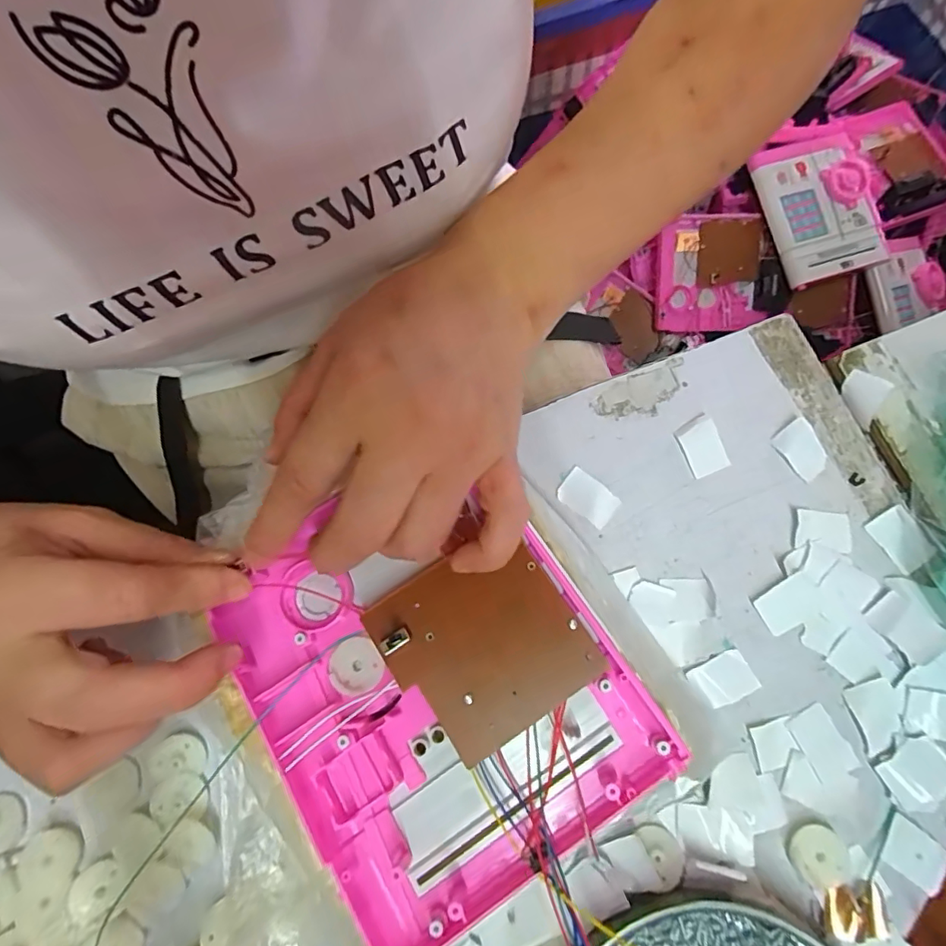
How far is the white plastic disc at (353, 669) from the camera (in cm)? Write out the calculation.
Edge pixels: (345, 639), (370, 690)
True size: about 2.4 cm
Size in the image = sqrt((370 - 345)^2 + (690 - 639)^2) = 57 px
Focal length: about 540 px
Depth = focal length * true size / size in the image = 540 * 2.4 / 57 = 22.7 cm
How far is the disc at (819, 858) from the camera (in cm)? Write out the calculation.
Edge pixels: (798, 827), (842, 885)
True size: about 3.1 cm
Size in the image = sqrt((842 - 798)^2 + (885 - 827)^2) = 73 px
Depth = focal length * true size / size in the image = 540 * 3.1 / 73 = 22.9 cm
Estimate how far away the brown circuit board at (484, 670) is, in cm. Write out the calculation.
Edge pixels: (429, 565), (537, 721)
True size: about 7.7 cm
Size in the image = sqrt((537 - 429)^2 + (721 - 565)^2) = 190 px
Depth = focal length * true size / size in the image = 540 * 7.7 / 190 = 21.9 cm
